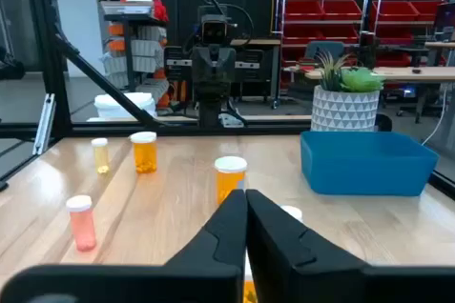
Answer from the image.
Input: Where does the bottle seen at column 79, row 203 sit laterally compared with the fingertips?
1) left by 15.9 centimeters
2) right by 15.9 centimeters
Output: 1
Input: gripper to the blue bin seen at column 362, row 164: go left or go right?
1) right
2) left
Output: 1
Input: how far forward along the approach axis is the cap seen at column 227, row 164 relative to the finger tips
1) 9.0 centimeters
2) 29.7 centimeters
3) 16.4 centimeters
4) 54.0 centimeters
Output: 2
